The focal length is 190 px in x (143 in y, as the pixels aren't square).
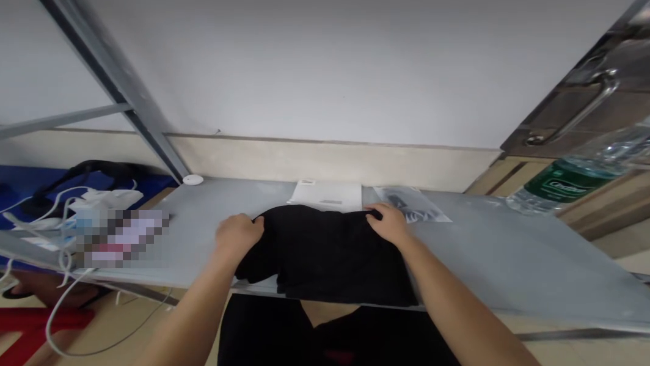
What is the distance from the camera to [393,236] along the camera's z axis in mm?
400

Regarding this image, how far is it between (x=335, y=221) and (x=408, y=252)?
19.4cm

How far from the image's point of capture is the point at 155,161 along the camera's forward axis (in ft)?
1.877

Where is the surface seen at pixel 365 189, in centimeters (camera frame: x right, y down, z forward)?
(12.7, 2.7, 61.5)

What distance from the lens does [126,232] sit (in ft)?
1.374

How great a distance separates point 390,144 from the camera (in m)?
0.589

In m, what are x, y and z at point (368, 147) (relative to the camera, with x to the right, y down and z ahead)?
(0.130, -0.137, 0.587)

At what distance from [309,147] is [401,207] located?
34.0cm

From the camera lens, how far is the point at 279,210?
492 millimetres

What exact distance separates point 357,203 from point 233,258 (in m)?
0.347

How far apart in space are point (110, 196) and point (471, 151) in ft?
3.330

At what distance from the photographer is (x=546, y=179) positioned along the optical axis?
511 millimetres

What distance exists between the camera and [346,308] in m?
0.543

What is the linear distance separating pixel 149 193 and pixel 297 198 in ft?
1.541

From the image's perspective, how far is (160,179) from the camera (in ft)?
2.124

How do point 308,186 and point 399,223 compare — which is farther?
point 308,186

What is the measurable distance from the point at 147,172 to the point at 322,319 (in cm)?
81.3

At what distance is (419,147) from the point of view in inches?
23.37

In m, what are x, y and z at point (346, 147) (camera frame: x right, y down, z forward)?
(0.062, -0.140, 0.583)
